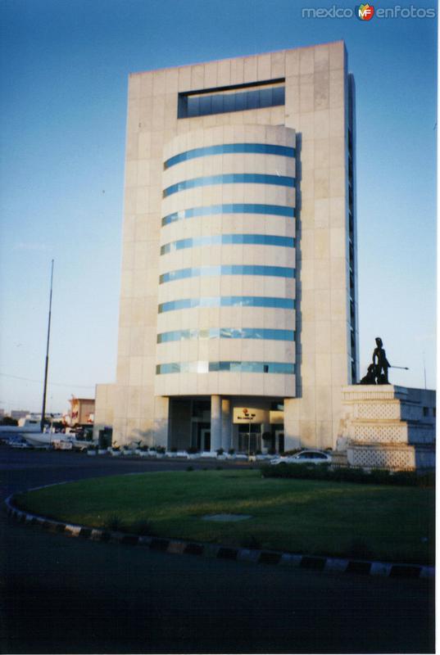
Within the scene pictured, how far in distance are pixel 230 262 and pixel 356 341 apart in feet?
59.4

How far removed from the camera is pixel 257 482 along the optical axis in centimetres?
2056

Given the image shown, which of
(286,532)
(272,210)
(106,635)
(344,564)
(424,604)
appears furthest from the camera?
(272,210)

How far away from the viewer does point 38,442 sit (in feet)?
224

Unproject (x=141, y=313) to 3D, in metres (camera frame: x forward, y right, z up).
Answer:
(62.84, -7.90, 1.44)

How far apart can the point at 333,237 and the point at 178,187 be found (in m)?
15.7

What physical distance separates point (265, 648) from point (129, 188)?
6353 centimetres

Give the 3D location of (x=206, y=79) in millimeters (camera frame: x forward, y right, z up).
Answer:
(63812, -1421, 25367)

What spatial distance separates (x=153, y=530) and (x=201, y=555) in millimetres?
1608

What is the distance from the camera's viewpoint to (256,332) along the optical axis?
5525 centimetres

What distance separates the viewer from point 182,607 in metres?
6.65

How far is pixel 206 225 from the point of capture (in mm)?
57438

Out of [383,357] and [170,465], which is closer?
[383,357]

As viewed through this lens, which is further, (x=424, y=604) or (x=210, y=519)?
(x=210, y=519)

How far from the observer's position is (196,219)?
5819cm

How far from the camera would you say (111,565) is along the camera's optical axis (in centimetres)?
895

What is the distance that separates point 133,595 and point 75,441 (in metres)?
60.0

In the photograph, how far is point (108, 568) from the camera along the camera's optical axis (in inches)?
341

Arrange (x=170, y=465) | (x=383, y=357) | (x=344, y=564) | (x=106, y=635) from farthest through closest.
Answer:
(x=170, y=465), (x=383, y=357), (x=344, y=564), (x=106, y=635)

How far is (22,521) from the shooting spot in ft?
44.1

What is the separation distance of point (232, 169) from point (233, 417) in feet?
77.0

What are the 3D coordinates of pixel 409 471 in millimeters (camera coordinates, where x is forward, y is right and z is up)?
(21719, 6571, -4993)

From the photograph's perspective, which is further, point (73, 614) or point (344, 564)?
point (344, 564)
